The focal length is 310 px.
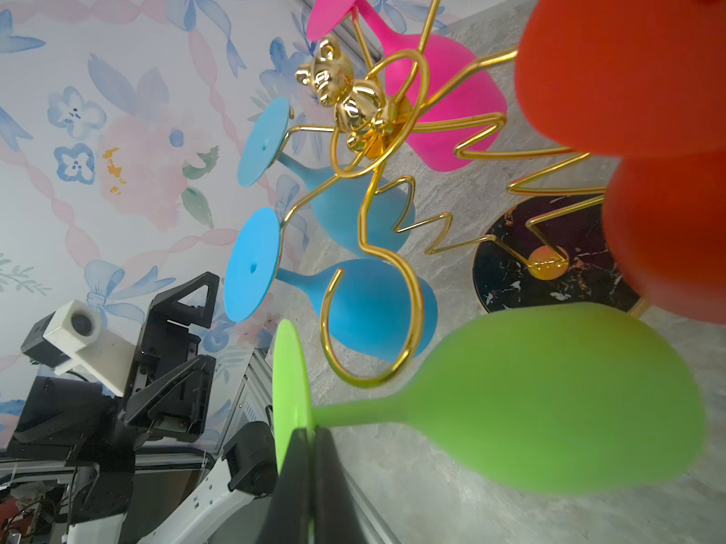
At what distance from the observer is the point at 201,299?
33.3 cm

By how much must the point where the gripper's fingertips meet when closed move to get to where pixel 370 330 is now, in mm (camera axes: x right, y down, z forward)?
(21, -7, 152)

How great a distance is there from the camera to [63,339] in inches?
8.06

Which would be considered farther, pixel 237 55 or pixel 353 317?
pixel 237 55

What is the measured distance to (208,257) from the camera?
0.616m

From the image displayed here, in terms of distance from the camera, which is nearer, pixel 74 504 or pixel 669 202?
pixel 669 202

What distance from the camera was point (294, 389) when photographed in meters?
0.101

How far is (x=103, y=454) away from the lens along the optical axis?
28.1 cm

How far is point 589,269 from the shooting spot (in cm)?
33.2

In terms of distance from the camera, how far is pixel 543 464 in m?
0.127

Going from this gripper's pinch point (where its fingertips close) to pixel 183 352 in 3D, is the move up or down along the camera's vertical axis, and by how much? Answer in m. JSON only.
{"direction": "down", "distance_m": 0.032}

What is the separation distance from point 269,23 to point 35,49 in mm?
399

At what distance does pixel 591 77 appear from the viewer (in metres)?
0.086

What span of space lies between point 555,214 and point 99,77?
0.671 m

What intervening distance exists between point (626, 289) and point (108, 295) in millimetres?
734

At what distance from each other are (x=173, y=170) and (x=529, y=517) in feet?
2.261

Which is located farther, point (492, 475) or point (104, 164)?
point (104, 164)

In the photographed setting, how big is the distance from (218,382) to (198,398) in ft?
1.808

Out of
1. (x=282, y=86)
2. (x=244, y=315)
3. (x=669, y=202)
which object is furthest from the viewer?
(x=282, y=86)

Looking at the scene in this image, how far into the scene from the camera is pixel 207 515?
1.330 feet

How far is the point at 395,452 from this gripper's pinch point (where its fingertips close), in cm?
38.9

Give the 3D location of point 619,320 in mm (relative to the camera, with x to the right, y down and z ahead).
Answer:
(116, 21, 164)

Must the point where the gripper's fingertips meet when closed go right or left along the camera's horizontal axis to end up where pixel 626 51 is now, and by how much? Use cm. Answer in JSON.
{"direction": "right", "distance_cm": 7.7}

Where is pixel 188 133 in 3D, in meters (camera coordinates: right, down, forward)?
(-0.334, -0.249, 0.536)

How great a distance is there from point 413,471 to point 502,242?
0.951 ft

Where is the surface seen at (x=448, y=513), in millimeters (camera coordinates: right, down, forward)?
(93, 258, 370)

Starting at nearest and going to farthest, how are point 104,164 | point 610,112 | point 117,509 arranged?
point 610,112 → point 117,509 → point 104,164
